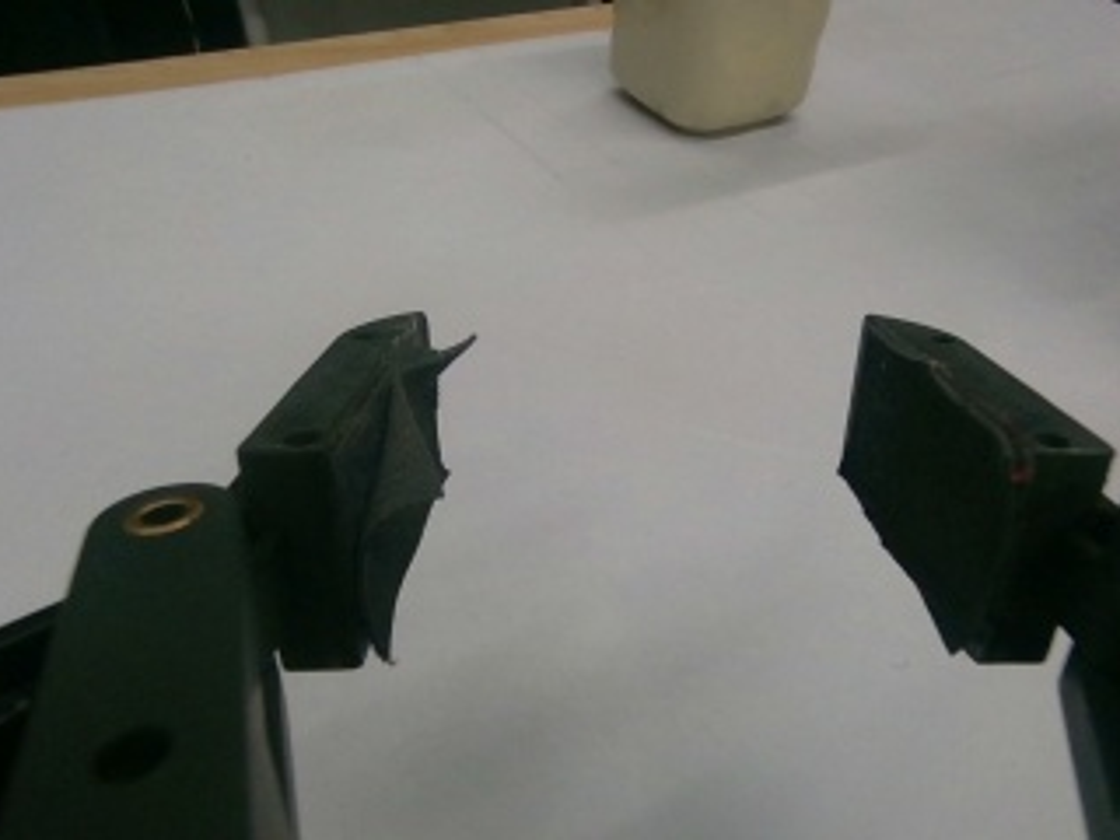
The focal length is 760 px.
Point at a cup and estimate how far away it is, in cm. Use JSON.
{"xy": [719, 64], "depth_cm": 32.9}
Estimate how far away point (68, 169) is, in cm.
29.7
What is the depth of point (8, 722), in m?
0.063
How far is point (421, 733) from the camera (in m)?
0.152
